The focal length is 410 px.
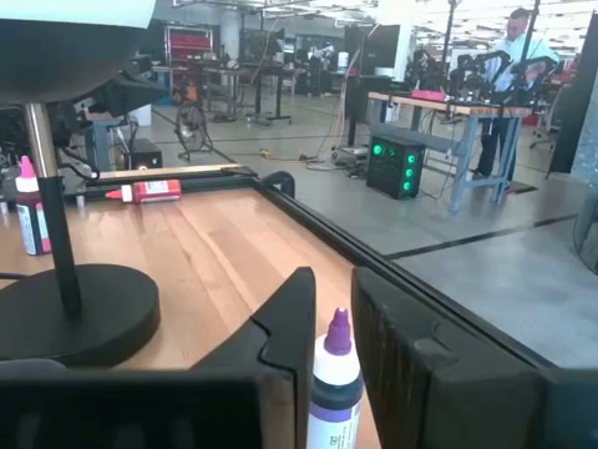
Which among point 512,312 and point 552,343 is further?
point 512,312

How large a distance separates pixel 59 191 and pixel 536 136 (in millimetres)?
5623

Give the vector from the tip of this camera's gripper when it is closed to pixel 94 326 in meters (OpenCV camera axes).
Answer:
(-0.179, 0.065, 0.225)

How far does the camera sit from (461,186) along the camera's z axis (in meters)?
3.103

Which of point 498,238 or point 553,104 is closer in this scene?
point 498,238

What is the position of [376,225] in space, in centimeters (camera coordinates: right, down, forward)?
(54.0, 0.4, 283.8)

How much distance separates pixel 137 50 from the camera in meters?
0.288

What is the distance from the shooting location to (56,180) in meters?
0.318

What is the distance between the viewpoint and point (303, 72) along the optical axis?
4742 millimetres

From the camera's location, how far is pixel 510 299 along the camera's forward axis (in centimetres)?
206.4

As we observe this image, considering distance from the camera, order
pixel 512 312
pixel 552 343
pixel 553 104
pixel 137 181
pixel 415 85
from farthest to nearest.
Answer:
1. pixel 553 104
2. pixel 415 85
3. pixel 512 312
4. pixel 552 343
5. pixel 137 181

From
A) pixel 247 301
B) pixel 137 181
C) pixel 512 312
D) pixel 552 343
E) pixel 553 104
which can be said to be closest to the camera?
pixel 247 301

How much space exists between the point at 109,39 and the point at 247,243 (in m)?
0.346

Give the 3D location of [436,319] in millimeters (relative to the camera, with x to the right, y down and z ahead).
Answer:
(25, 17, 74)

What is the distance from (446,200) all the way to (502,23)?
5.587ft

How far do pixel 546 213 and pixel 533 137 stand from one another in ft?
6.808

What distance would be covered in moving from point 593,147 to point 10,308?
4748mm

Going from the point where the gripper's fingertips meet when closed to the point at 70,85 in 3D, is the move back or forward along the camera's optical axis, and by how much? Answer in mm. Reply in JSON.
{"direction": "forward", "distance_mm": 156}

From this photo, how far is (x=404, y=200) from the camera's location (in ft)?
11.195

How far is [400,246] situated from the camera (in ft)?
8.388

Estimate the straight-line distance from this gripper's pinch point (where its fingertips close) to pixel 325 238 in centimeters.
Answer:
47.9

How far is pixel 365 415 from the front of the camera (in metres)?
0.296

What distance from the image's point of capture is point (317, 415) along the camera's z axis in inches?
7.04

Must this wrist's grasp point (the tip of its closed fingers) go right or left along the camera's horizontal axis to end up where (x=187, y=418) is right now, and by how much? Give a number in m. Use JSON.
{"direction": "left", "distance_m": 0.020}

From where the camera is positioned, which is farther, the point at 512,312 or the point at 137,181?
the point at 512,312

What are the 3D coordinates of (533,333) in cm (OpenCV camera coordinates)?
(104.6, 48.6, 180.7)

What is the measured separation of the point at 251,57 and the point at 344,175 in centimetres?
178.4
